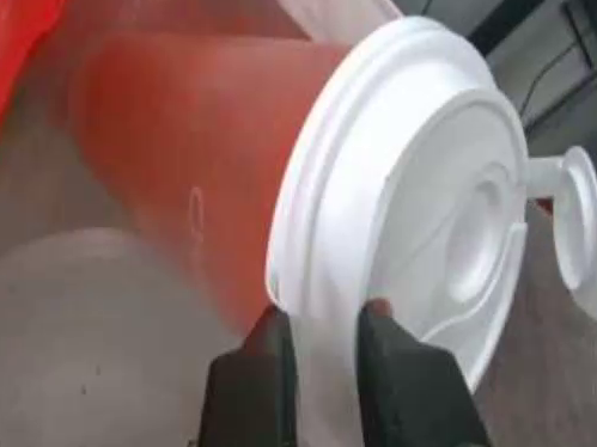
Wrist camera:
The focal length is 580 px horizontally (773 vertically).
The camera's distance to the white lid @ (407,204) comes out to 14.1cm.
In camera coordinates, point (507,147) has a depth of 15.9cm.
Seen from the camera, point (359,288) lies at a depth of 13.0cm.
